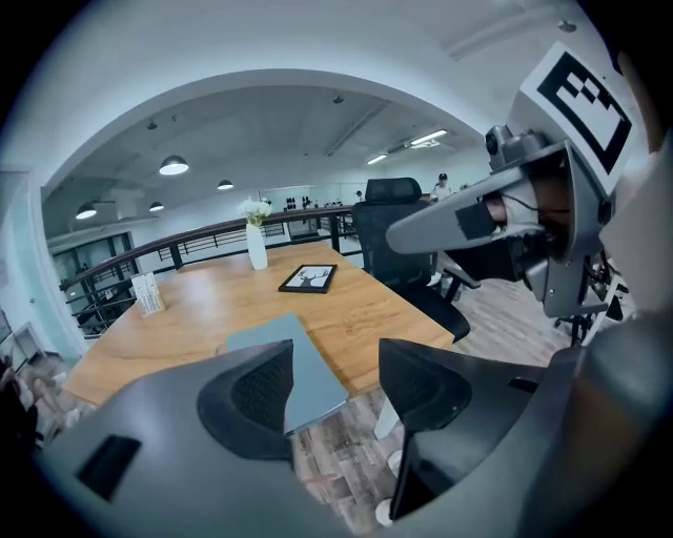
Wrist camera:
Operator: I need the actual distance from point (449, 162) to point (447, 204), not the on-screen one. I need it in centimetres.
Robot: 584.8 cm
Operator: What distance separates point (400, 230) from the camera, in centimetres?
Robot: 11.3 cm
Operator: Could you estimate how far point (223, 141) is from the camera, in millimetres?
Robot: 2981 mm
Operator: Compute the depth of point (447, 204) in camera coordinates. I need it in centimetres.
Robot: 8.0 cm
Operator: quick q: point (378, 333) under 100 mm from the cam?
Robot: No
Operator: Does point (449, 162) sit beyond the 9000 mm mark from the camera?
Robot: No
